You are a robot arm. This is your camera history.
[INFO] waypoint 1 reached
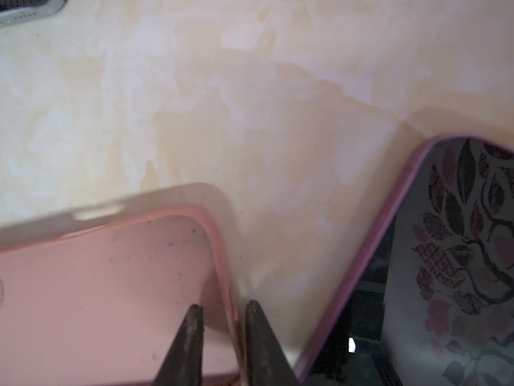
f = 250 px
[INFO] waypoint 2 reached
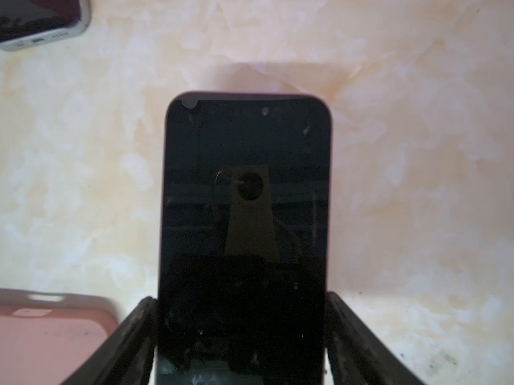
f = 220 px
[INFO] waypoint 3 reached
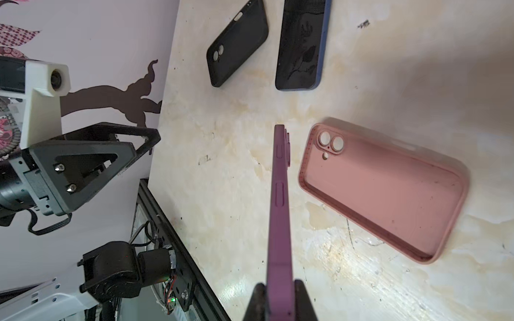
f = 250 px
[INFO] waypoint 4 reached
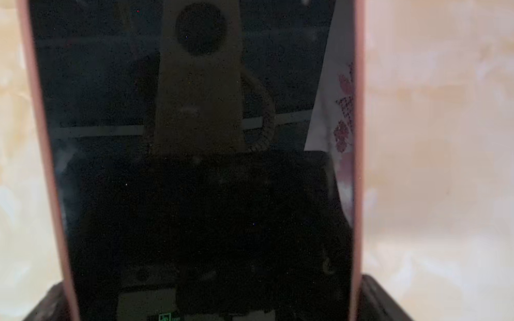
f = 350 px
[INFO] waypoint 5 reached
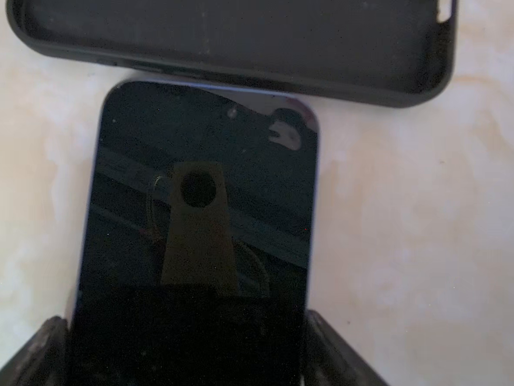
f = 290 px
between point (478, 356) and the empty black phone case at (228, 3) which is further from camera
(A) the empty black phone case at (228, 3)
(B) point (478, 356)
(B) point (478, 356)
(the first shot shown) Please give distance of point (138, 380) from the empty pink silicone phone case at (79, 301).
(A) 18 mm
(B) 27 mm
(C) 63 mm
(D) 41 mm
(D) 41 mm
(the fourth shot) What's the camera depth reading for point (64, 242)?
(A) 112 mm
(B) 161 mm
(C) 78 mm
(C) 78 mm
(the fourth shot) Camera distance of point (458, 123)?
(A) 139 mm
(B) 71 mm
(A) 139 mm
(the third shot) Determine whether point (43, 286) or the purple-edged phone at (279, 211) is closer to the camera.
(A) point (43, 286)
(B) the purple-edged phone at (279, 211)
(B) the purple-edged phone at (279, 211)
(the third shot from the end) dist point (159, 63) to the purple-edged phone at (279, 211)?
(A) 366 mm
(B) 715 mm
(B) 715 mm
